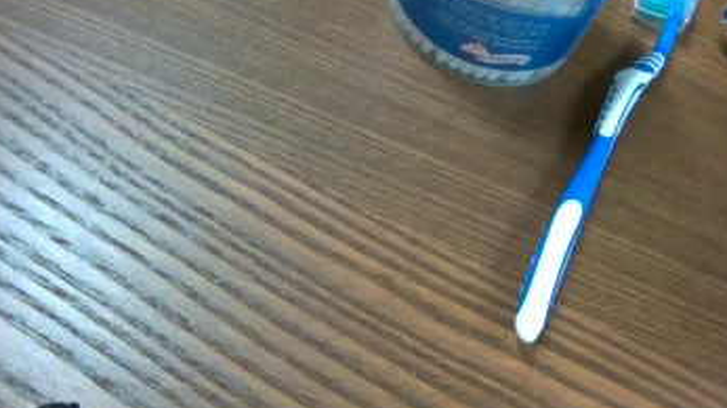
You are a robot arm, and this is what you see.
Would you say the spot at 49,335 lies more than 400 millimetres from where the camera is? no
How far away does the spot at 612,70 sit from the point where this was shot (millimetres)? 258
What's the as-the-crow-flies distance from the spot at 238,287 to the spot at 301,284 (millimetres)? 18
How far into the scene is the spot at 238,287, counting from the camera (millimetres)? 199
Which sits in front relative to the camera, the spot at 618,219 or the spot at 78,327? spot at 78,327
Is the spot at 301,284 nearer than 150 millimetres to the camera or not? no
please estimate depth for the spot at 343,188
Measure in millimetres. 218
